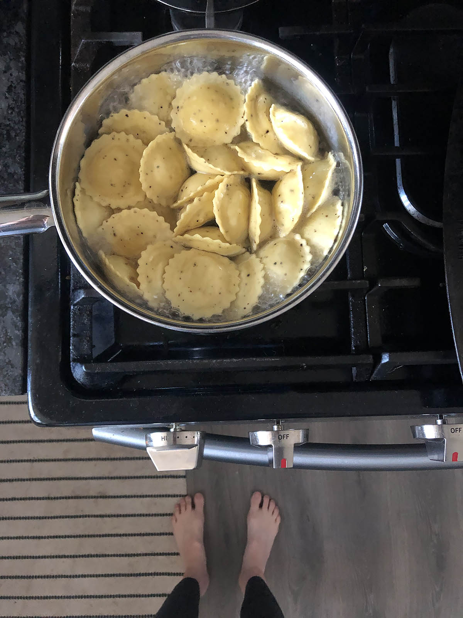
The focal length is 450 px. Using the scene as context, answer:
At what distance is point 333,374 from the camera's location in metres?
0.56

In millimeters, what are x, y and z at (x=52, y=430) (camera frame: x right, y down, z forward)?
(-468, 316, 1168)

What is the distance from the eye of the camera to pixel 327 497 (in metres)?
1.16

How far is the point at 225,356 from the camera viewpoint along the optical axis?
0.55 m

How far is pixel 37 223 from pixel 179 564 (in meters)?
1.03

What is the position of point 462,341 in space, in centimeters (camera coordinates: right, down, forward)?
(24, 3, 47)

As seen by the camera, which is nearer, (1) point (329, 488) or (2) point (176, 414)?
(2) point (176, 414)

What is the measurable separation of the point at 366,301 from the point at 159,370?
26 centimetres

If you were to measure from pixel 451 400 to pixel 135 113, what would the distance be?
0.51 meters

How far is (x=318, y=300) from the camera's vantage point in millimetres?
580

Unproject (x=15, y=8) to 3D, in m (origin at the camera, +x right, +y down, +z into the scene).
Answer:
(-0.27, -0.38, 0.57)

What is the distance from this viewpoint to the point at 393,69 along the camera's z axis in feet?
1.82

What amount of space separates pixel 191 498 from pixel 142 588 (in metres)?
0.26

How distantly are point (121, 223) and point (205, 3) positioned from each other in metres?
0.29

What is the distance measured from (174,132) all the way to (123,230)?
13cm

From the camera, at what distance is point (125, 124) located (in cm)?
53

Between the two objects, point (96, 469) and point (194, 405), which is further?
point (96, 469)

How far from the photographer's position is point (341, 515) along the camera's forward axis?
3.83ft

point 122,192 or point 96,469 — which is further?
point 96,469

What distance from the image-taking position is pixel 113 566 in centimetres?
116

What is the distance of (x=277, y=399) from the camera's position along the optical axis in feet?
1.76
